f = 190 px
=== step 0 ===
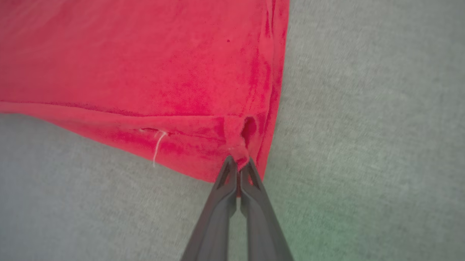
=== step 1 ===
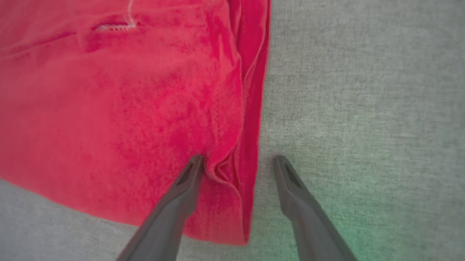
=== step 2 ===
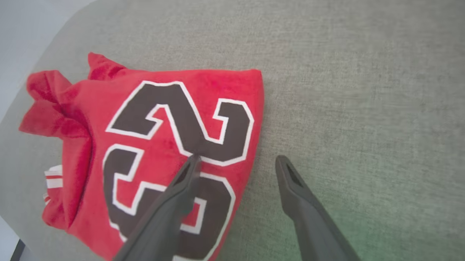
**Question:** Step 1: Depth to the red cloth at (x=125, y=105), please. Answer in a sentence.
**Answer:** The picture puts the red cloth at (x=125, y=105) at a depth of 4.4 in.

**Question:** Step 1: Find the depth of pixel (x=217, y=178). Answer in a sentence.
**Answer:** Relative to the camera, pixel (x=217, y=178) sits at a depth of 3.7 in.

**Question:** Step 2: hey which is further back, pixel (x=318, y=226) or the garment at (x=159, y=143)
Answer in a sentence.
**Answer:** As for pixel (x=318, y=226) and the garment at (x=159, y=143), the farther away is the garment at (x=159, y=143).

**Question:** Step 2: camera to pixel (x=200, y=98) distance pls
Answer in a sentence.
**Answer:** Pixel (x=200, y=98) appears at a camera distance of 4.6 in.

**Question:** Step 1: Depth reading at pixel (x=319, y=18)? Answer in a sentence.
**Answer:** The picture puts pixel (x=319, y=18) at a depth of 3.8 in.

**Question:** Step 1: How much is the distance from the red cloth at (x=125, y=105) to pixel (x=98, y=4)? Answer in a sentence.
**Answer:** Measured point to point, the red cloth at (x=125, y=105) and pixel (x=98, y=4) are 2.8 in apart.

